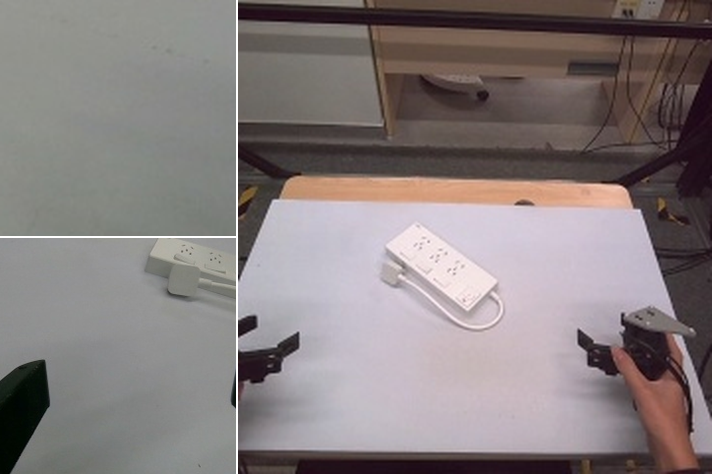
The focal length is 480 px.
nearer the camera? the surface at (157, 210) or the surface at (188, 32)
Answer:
The surface at (157, 210) is closest.
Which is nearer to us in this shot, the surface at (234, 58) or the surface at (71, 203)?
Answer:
That would be the surface at (71, 203).
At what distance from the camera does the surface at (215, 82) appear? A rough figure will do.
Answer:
Close to 17 cm.
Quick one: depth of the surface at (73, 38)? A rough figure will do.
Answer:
Roughly 19 cm.
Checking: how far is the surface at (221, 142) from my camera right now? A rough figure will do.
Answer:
The depth is 16 cm.
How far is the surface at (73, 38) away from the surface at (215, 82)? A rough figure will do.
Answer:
I'd say 6 cm.
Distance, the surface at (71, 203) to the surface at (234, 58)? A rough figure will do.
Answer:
That's roughly 8 cm.
